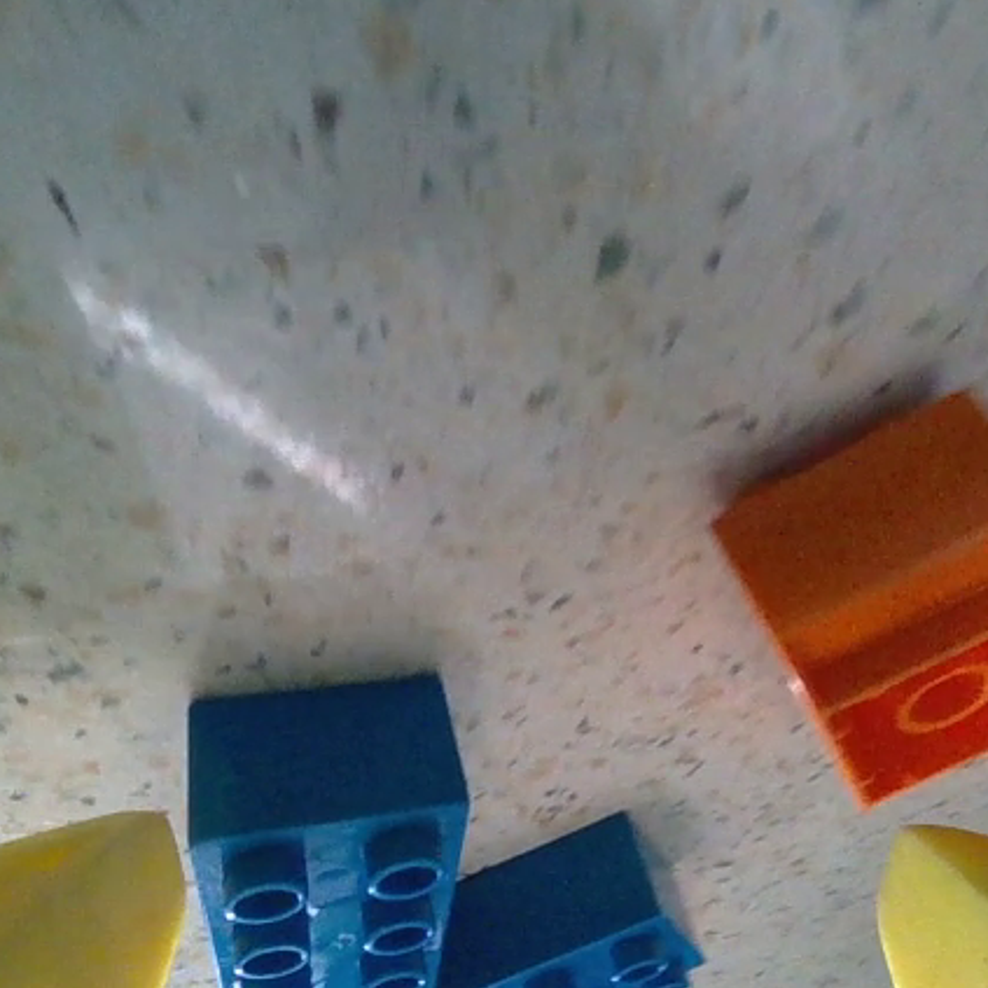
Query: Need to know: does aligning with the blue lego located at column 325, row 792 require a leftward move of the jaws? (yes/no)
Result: Yes
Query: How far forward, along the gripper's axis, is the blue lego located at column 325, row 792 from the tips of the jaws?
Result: ~1.3 cm
